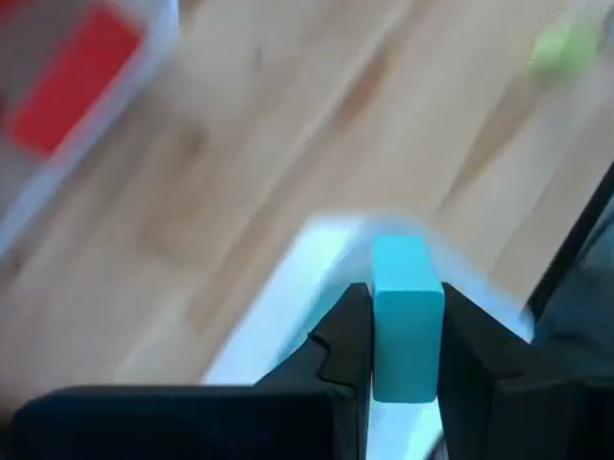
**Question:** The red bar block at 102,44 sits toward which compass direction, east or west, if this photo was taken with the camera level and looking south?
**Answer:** east

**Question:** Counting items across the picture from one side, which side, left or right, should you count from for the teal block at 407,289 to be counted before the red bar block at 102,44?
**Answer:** right

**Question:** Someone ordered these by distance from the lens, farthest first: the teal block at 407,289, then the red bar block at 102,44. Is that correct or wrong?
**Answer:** wrong

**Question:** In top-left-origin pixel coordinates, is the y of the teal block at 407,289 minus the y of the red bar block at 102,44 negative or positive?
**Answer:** positive

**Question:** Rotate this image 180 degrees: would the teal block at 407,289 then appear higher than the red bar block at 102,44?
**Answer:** yes

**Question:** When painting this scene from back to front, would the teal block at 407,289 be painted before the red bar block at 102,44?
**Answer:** no

